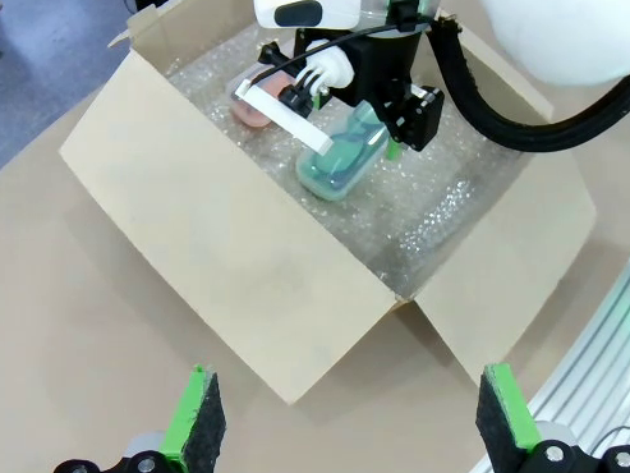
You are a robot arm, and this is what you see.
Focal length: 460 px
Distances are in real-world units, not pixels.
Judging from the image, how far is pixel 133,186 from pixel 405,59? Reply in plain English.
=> My estimate is 260 mm.
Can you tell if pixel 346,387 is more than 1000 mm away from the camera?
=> no
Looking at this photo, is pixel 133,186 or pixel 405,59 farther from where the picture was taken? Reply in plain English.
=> Pixel 133,186 lies farther out.
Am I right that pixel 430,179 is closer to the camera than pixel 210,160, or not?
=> no
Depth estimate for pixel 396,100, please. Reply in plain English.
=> That's 383 mm.
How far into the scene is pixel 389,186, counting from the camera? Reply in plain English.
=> Maybe 482 mm.
